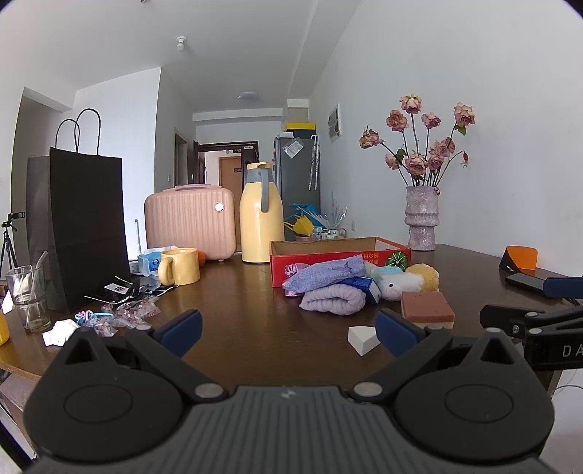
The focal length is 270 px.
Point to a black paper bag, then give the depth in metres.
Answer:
(86, 233), 0.469 metres

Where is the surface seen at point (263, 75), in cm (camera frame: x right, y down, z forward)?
(-36.2, -229.6, 318.5)

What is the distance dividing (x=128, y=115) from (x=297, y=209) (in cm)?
240.7

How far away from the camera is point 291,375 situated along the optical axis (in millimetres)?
271

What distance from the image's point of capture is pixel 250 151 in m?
4.984

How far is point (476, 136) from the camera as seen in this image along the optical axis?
0.802 meters

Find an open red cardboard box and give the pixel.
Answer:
(338,254)

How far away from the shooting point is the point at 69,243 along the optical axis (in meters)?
0.412

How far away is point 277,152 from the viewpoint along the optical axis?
340.5 cm

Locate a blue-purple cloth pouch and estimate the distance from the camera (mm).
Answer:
(326,275), 443 mm

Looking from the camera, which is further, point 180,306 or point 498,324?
point 180,306

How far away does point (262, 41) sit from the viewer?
7.596ft

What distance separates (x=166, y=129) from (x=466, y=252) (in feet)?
11.592

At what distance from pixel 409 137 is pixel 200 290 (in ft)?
4.313

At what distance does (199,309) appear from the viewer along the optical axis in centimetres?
46.5

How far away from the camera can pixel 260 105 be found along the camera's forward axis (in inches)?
172.45

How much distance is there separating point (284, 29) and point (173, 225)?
2.456 m

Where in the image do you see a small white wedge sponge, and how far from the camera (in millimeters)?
[361, 340], 304 millimeters

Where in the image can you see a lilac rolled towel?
(333, 299)

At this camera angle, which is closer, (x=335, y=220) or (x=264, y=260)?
(x=264, y=260)

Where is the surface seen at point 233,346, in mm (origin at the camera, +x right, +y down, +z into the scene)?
(-74, 134, 337)

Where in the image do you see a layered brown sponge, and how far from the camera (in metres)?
(427, 306), 0.350 metres

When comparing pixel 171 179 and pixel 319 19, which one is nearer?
pixel 319 19
